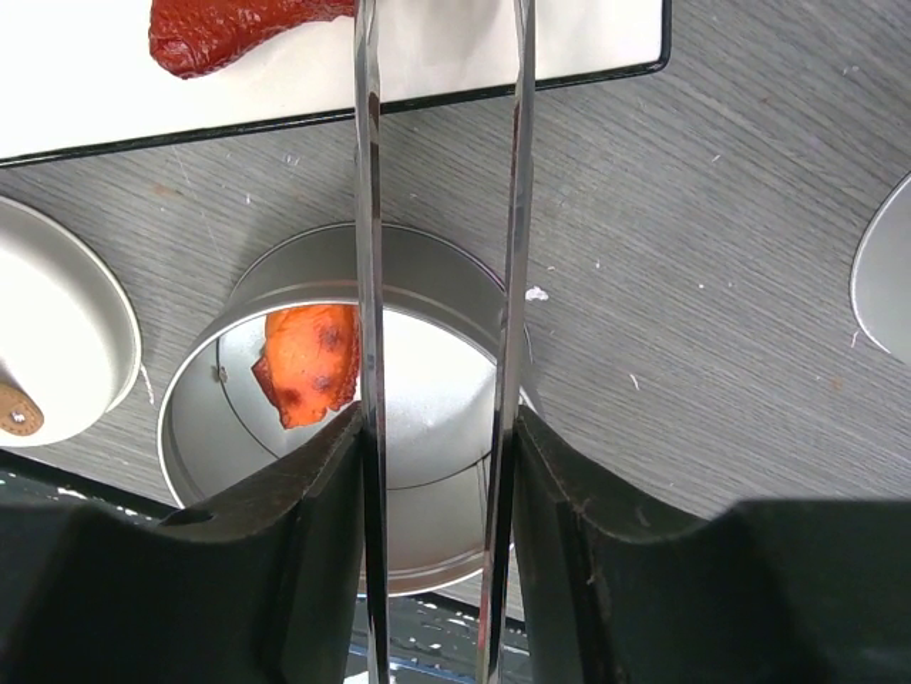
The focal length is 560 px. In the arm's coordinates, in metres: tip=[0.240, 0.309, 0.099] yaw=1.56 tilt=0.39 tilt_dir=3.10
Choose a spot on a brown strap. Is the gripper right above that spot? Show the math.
Brown strap: pixel (20, 413)
Where the gripper would land: (439, 290)
Gap right in the image ≈ -0.172 m
Gap up in the image ≈ -0.044 m
Image right, in the arm's axes = (cos(yaw), sin(yaw)) = (cos(1.56), sin(1.56)) = (0.011, 1.000)
Image up, in the arm's axes = (-sin(yaw), cos(yaw)) = (-1.000, 0.011)
Move = gap right · image right + gap up · image up = -0.172 · (0.011, 1.000) + (-0.044) · (-1.000, 0.011) = (0.042, -0.172) m
Goal = tip + move = (0.240, 0.309) + (0.042, -0.172) = (0.282, 0.137) m
Distance to move = √(0.042² + (-0.172)²) = 0.177 m
Lined up (within 0.02 m)? 0.177 ≥ 0.02, so no
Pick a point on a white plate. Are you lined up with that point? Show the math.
White plate: pixel (83, 84)
Where the gripper would land: (439, 290)
Gap right in the image ≈ -0.108 m
Gap up in the image ≈ 0.078 m
Image right, in the arm's axes = (cos(yaw), sin(yaw)) = (cos(1.56), sin(1.56)) = (0.011, 1.000)
Image up, in the arm's axes = (-sin(yaw), cos(yaw)) = (-1.000, 0.011)
Move = gap right · image right + gap up · image up = -0.108 · (0.011, 1.000) + 0.078 · (-1.000, 0.011) = (-0.079, -0.107) m
Goal = tip + move = (0.240, 0.309) + (-0.079, -0.107) = (0.161, 0.202) m
Distance to move = √((-0.079)² + (-0.107)²) = 0.133 m
Lined up (within 0.02 m)? 0.133 ≥ 0.02, so no
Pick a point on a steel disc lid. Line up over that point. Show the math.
Steel disc lid: pixel (71, 348)
Where the gripper would land: (439, 290)
Gap right in the image ≈ -0.143 m
Gap up in the image ≈ -0.015 m
Image right, in the arm's axes = (cos(yaw), sin(yaw)) = (cos(1.56), sin(1.56)) = (0.011, 1.000)
Image up, in the arm's axes = (-sin(yaw), cos(yaw)) = (-1.000, 0.011)
Move = gap right · image right + gap up · image up = -0.143 · (0.011, 1.000) + (-0.015) · (-1.000, 0.011) = (0.013, -0.143) m
Goal = tip + move = (0.240, 0.309) + (0.013, -0.143) = (0.253, 0.166) m
Distance to move = √(0.013² + (-0.143)²) = 0.144 m
Lined up to begin with (within 0.02 m)? 0.144 ≥ 0.02, so no
